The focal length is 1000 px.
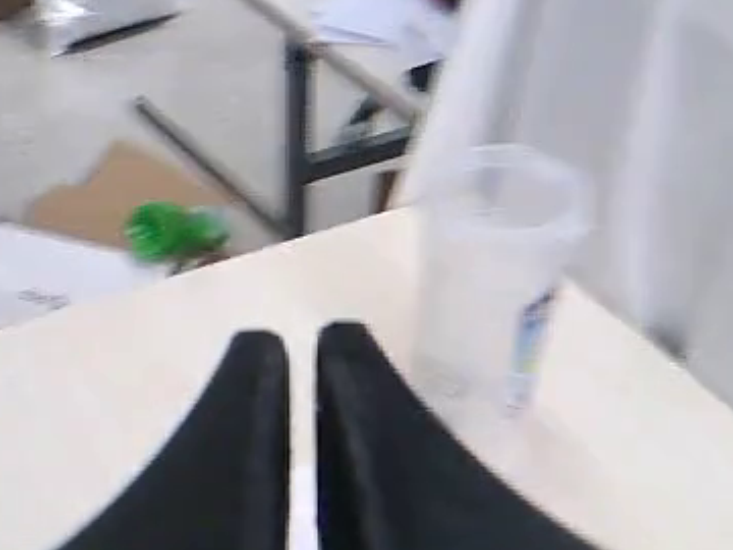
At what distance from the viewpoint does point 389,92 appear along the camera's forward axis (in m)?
1.000

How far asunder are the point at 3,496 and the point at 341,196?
1.630 metres

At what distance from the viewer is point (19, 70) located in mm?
2689

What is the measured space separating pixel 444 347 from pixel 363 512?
0.496 meters

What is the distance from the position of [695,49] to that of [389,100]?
44.9cm

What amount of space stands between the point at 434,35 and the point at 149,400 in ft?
2.014

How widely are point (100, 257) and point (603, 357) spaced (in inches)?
27.55

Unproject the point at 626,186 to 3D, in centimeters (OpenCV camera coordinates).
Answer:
(16.9, -5.9, 67.8)

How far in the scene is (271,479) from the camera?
84 millimetres

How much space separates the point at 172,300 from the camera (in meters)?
0.708

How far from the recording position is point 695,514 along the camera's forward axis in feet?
1.974

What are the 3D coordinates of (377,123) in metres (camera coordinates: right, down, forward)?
(0.017, -0.219, 1.448)

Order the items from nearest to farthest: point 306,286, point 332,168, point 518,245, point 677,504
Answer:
1. point 518,245
2. point 677,504
3. point 306,286
4. point 332,168

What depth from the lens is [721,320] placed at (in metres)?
0.653

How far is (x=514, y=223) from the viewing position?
0.547 m

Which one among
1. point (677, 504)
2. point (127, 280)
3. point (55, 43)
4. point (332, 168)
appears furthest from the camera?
point (55, 43)

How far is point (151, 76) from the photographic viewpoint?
8.862ft

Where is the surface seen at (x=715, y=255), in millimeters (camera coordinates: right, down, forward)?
(210, -14, 642)

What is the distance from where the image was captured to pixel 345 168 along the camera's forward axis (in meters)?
1.411

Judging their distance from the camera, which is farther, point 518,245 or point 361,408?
point 518,245

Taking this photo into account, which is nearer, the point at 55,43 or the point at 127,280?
the point at 127,280

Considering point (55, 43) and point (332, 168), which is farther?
point (55, 43)

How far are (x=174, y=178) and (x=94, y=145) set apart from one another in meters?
1.070
